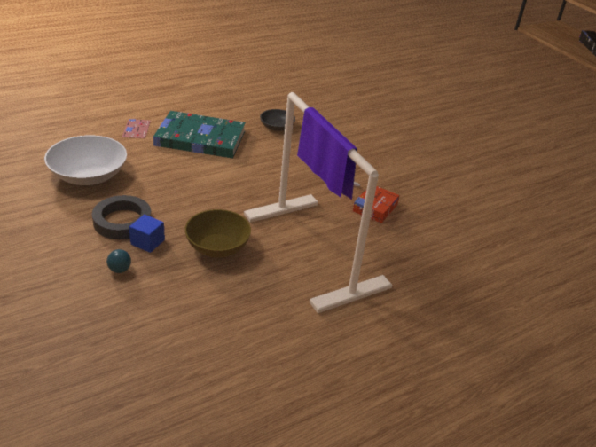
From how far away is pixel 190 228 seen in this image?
1264 mm

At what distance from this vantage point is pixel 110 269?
1179mm

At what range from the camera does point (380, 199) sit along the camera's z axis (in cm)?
140.1

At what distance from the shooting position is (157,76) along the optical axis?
181.6cm

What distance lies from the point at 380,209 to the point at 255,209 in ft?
0.857

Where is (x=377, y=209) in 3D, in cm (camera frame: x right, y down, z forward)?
(16.6, -2.9, 137.2)

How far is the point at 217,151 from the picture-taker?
152.1cm

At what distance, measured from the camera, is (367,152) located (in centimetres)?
159.9

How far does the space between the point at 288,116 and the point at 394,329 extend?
0.440 metres

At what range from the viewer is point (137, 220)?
1247mm

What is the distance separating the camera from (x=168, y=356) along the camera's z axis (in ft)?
3.461

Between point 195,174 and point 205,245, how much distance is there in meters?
0.249

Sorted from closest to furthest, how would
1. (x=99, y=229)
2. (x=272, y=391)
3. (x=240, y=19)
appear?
(x=272, y=391) → (x=99, y=229) → (x=240, y=19)

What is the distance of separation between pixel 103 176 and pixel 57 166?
0.417 ft

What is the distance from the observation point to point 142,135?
1570mm

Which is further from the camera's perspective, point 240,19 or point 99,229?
point 240,19

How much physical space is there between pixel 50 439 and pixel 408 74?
1.462m

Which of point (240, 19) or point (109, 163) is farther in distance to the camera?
point (240, 19)

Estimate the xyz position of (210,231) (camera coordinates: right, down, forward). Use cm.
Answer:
(-17.2, 1.5, 129.7)

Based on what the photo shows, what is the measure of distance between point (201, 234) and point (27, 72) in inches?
32.97

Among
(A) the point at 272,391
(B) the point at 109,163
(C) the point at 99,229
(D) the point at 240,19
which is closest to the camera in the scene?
(A) the point at 272,391

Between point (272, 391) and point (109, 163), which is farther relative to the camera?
point (109, 163)

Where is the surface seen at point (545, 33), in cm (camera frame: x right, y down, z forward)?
(88.3, -68.0, 232.8)
